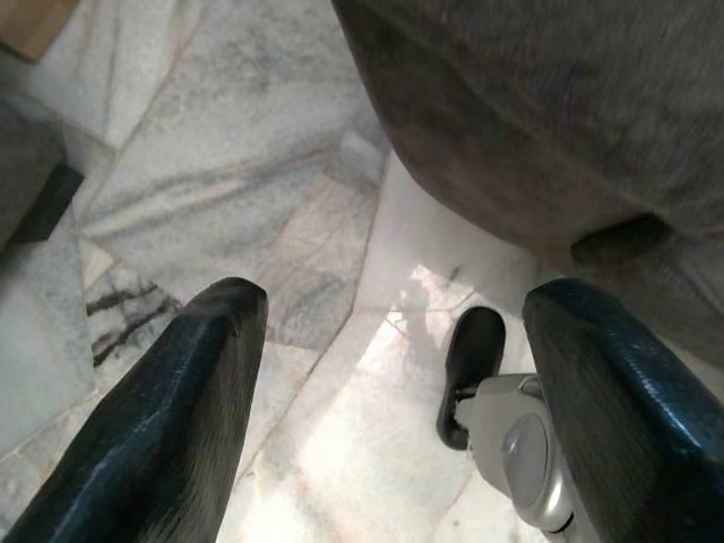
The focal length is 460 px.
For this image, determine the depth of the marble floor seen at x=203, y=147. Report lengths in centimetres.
69.6 centimetres
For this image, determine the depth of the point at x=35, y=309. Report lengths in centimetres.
70.8 centimetres
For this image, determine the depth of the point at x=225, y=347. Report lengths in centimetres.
7.3 centimetres
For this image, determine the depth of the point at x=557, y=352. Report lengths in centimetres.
8.6 centimetres
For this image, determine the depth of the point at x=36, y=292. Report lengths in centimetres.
71.0 centimetres
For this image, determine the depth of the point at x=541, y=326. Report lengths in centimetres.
9.4 centimetres
